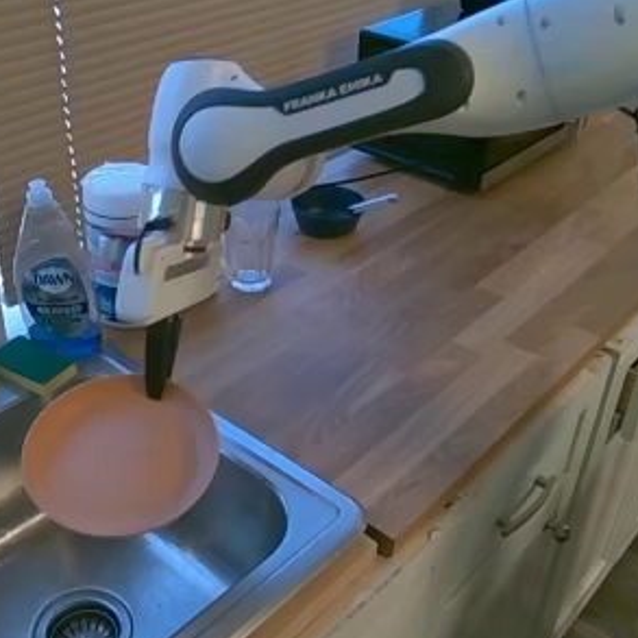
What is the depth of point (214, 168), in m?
0.746
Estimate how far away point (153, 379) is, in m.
0.935
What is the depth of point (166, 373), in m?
0.932
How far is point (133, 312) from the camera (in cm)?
83.3
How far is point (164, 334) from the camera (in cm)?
91.3
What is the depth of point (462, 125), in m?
0.719
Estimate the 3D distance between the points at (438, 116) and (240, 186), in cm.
17.1
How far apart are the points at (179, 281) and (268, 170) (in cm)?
19.7
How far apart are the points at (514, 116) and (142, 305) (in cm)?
36.7
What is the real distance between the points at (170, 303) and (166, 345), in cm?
5.7
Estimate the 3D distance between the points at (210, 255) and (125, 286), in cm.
16.9
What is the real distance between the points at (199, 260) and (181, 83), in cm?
19.5
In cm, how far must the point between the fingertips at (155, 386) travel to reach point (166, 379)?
1.6
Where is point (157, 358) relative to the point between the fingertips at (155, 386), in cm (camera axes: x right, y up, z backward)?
0.3, 3.2, 2.0
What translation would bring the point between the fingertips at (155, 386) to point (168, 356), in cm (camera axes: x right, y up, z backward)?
1.5, 3.4, 1.6
